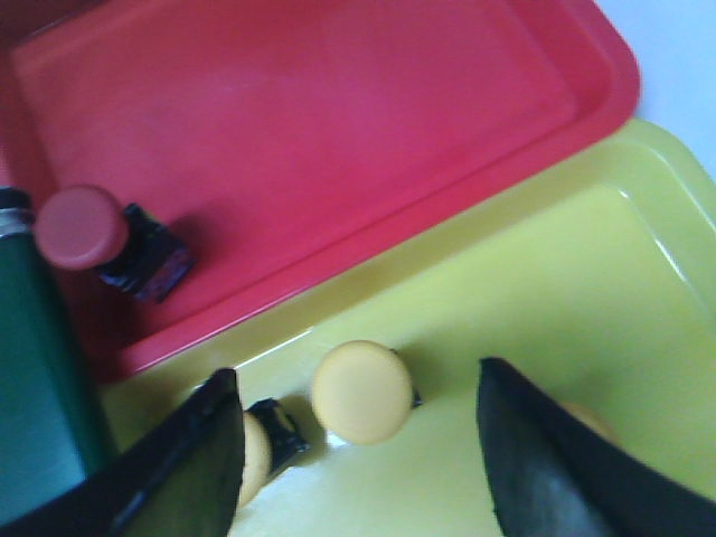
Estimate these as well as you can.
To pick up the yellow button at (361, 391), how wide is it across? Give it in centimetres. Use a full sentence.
The width across the yellow button at (361, 391) works out to 3.7 cm.
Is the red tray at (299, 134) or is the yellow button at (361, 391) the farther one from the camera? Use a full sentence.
Seen from the camera, of the red tray at (299, 134) and the yellow button at (361, 391) the further one is the red tray.
